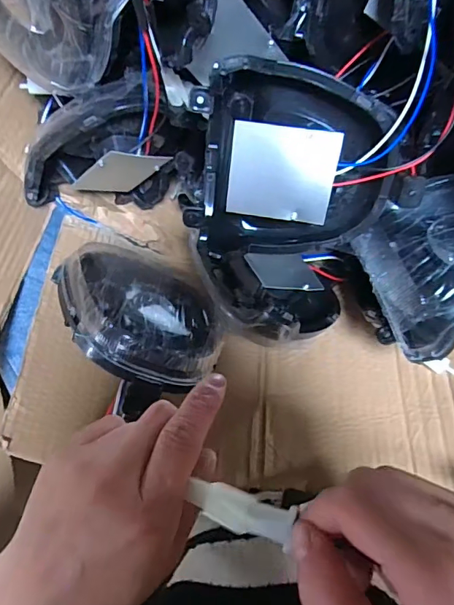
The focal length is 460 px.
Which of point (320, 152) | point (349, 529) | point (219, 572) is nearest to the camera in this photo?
point (349, 529)

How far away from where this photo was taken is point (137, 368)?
290 millimetres

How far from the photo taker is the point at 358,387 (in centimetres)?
38.7

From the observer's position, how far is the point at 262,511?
0.576 feet

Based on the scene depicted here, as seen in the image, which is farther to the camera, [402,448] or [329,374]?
[329,374]

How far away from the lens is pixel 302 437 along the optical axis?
37.4 cm

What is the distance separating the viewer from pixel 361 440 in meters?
0.362

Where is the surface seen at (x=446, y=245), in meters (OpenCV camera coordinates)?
(0.160, -0.042, 0.337)

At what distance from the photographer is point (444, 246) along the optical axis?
1.109 feet

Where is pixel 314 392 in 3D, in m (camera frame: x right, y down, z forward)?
(0.074, 0.076, 0.392)

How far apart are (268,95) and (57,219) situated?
214 millimetres

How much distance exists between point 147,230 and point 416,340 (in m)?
0.263

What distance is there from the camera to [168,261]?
0.456 m

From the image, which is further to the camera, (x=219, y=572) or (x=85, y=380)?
(x=85, y=380)

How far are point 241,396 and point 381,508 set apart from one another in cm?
25.1

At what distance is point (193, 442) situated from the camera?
0.635 feet

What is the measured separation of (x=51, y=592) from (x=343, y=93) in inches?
12.07

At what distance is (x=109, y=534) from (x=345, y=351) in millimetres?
276

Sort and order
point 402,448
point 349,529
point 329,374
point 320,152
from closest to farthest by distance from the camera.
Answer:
point 349,529 → point 320,152 → point 402,448 → point 329,374

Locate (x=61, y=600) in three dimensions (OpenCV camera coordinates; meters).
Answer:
(-0.064, 0.115, 0.179)

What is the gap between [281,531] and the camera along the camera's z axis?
0.171m

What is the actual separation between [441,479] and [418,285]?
142 mm

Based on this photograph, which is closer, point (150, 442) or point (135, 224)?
point (150, 442)
